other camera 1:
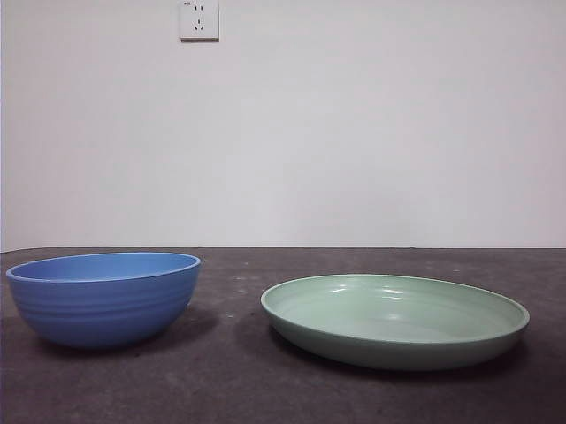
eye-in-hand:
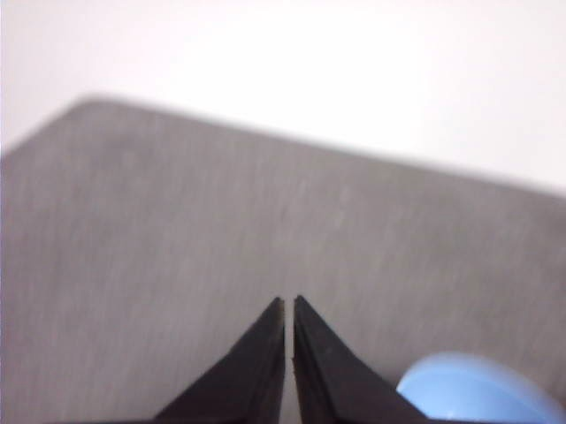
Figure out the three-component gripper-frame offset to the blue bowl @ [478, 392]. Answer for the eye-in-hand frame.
right by 13.8 centimetres; down by 15.9 centimetres; forward by 12.8 centimetres

